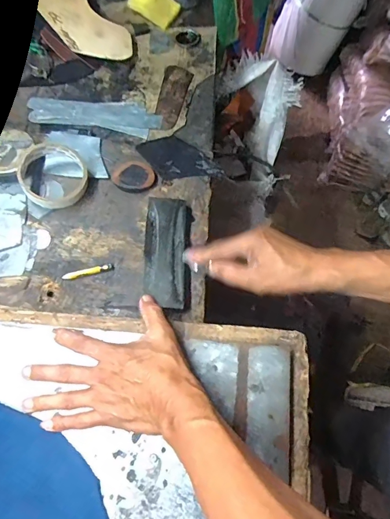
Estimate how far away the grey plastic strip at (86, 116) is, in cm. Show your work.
Edge pixels: (26, 104), (162, 124)
Physical size across the view ≈ 21.5 cm
Size in the image = √((162 − 26)² + (124 − 104)²) = 137 px
Focal length ≈ 380 px
Depth = focal length × physical size / size in the image = 380 × 21.5 / 137 = 59.6 cm
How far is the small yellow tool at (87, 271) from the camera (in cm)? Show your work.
Edge pixels: (61, 278), (113, 266)
Physical size across the view ≈ 6.6 cm
Size in the image = √((113 − 61)² + (278 − 266)²) = 53 px
Depth = focal length × physical size / size in the image = 380 × 6.6 / 53 = 47.3 cm
